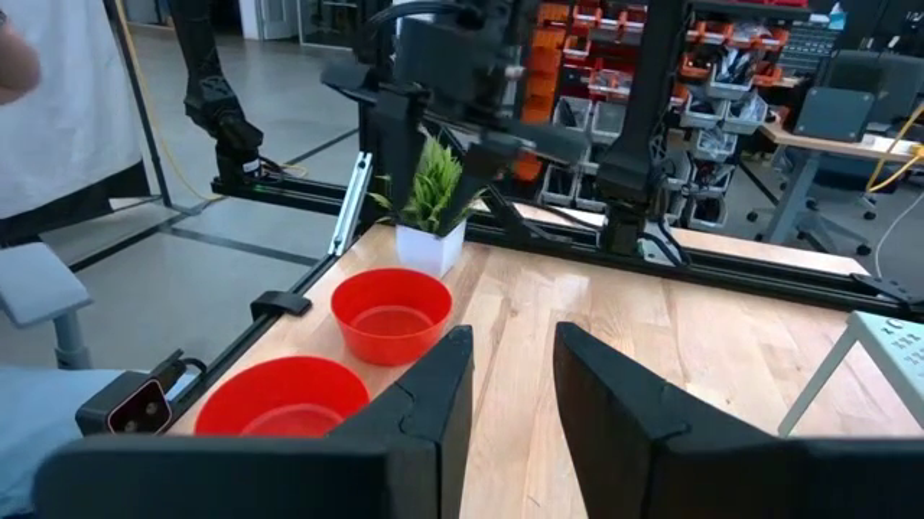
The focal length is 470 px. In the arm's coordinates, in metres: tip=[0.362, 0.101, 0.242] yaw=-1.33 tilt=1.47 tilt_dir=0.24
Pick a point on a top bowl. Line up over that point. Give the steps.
Top bowl: pixel (393, 302)
Spot straight below the gripper: below the image
Offset right in the image ≈ -0.076 m
Offset up in the image ≈ 0.355 m
Image right, in the arm's axes = (cos(yaw), sin(yaw)) = (cos(-1.33), sin(-1.33)) = (0.238, -0.971)
Image up, in the arm's axes = (-sin(yaw), cos(yaw)) = (0.971, 0.238)
Move = offset right × image right + offset up × image up = -0.076 × (0.238, -0.971) + 0.355 × (0.971, 0.238) = (0.327, 0.158) m
New position = tip + move = (0.362, 0.101) + (0.327, 0.158) = (0.689, 0.259) m
Length of the move = √(0.327² + 0.158²) = 0.363 m
Lined up before the move (within 0.02 m)? 0.363 ≥ 0.02, so no
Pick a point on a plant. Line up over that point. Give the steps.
Plant: pixel (438, 173)
Spot straight below the gripper: below the image
Offset right in the image ≈ -0.038 m
Offset up in the image ≈ 0.421 m
Image right, in the arm's axes = (cos(yaw), sin(yaw)) = (cos(-1.33), sin(-1.33)) = (0.238, -0.971)
Image up, in the arm's axes = (-sin(yaw), cos(yaw)) = (0.971, 0.238)
Move = offset right × image right + offset up × image up = -0.038 × (0.238, -0.971) + 0.421 × (0.971, 0.238) = (0.400, 0.137) m
New position = tip + move = (0.362, 0.101) + (0.400, 0.137) = (0.762, 0.238) m
Length of the move = √(0.400² + 0.137²) = 0.423 m
Lined up before the move (within 0.02 m)? 0.423 ≥ 0.02, so no
